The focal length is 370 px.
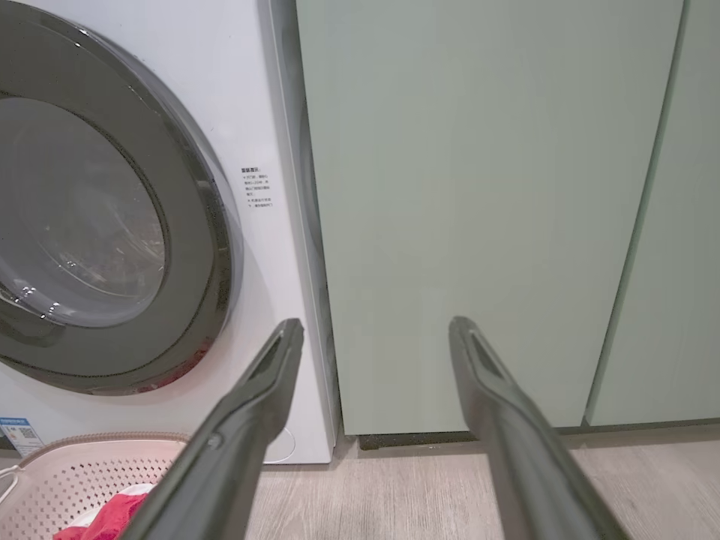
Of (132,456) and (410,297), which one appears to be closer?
(410,297)

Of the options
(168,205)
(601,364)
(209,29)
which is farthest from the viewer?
(601,364)

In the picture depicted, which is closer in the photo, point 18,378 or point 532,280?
point 532,280

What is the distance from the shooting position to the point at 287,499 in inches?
24.68

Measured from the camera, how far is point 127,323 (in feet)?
1.765

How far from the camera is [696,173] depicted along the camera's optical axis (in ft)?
1.477

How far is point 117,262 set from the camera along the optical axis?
0.555 metres

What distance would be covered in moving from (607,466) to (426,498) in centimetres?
34.9

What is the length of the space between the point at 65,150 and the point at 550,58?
0.595m

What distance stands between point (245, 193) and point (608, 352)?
591mm

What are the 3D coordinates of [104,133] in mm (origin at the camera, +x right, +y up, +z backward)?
(-289, 154, -434)

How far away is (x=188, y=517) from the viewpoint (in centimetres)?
5.5

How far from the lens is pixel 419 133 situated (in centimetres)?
44.9

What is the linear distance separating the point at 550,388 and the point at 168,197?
630 millimetres

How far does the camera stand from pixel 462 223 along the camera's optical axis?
1.600 ft

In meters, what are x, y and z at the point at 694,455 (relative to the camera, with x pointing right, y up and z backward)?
(0.642, -0.353, -0.629)

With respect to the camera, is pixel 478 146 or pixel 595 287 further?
pixel 595 287

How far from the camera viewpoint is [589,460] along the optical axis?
0.645 meters

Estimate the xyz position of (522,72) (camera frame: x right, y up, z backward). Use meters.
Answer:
(0.183, 0.222, -0.420)

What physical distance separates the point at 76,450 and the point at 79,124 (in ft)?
1.668

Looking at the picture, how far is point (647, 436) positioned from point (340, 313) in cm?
68.7

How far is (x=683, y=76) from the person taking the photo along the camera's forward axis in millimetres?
412

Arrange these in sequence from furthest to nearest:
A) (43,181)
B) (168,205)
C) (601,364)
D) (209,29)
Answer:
(601,364) > (43,181) > (168,205) > (209,29)
